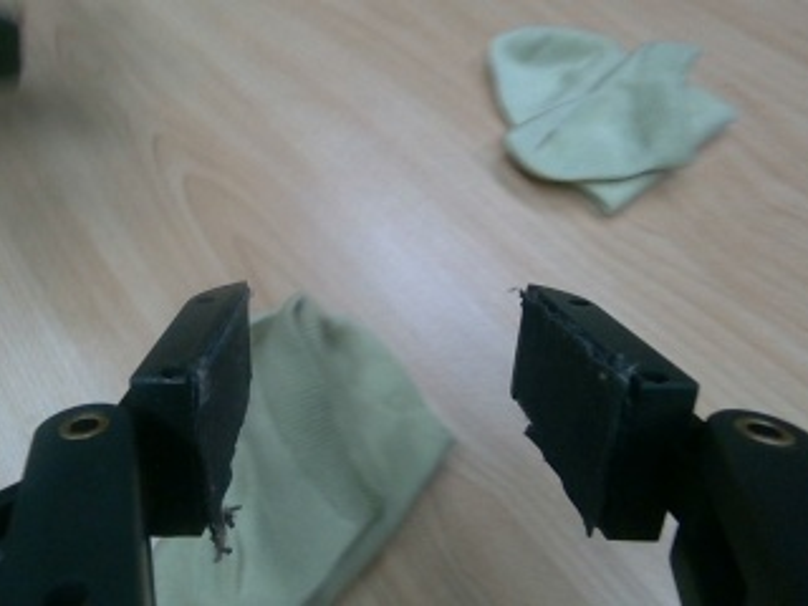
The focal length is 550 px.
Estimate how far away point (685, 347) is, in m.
0.195
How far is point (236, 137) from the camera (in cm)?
24.4
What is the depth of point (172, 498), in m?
0.076
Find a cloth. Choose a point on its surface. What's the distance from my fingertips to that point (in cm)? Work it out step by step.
Where the fingertips would meet: pixel (372, 344), depth ≈ 11.2 cm
Cloth: pixel (612, 119), depth ≈ 22.6 cm
Forward = object depth − fingertip depth = 22.6 − 11.2 = 11.4 cm
Right of the fingertips ≈ 10.9 cm
Down from the fingertips ≈ -8.5 cm
Straight-line distance = √(forward² + right² + down²) = √(11.4² + 10.9² + (-8.5)²) = 17.9 cm
